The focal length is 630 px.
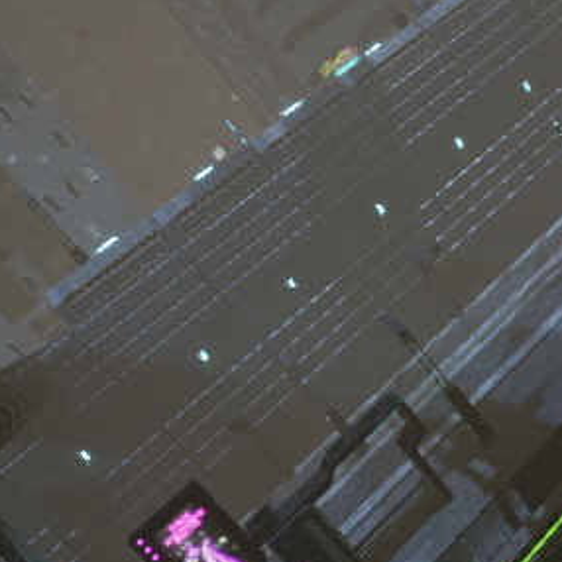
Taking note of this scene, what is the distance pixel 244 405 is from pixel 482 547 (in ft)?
53.1

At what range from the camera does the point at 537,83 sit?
34.4 metres

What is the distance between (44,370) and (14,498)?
5.66 m

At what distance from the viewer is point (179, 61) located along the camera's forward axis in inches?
2764

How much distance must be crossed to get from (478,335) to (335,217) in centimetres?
949

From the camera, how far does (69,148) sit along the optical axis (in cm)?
4461

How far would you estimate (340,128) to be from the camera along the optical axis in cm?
3254

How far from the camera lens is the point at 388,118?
32.9 m

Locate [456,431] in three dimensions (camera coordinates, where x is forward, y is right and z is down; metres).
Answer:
(23.24, 6.78, 5.71)

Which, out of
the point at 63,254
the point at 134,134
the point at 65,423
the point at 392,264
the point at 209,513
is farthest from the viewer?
the point at 134,134

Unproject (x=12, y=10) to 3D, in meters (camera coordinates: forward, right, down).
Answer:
(70.76, -26.61, -28.01)

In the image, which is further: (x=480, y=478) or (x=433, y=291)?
(x=433, y=291)

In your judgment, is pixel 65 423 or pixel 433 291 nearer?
pixel 65 423

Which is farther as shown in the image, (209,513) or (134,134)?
(134,134)

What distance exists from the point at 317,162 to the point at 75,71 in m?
45.2

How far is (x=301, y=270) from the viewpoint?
32494mm

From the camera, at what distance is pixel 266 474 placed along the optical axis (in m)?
32.3

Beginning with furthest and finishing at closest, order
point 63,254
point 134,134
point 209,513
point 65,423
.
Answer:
1. point 134,134
2. point 63,254
3. point 65,423
4. point 209,513

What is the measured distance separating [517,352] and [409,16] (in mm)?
30484

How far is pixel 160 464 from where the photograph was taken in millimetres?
31380

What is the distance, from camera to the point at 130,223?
45.1 metres

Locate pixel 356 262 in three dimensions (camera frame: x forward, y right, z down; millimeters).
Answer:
(32755, 4162, -1009)

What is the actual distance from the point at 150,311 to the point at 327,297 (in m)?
8.44
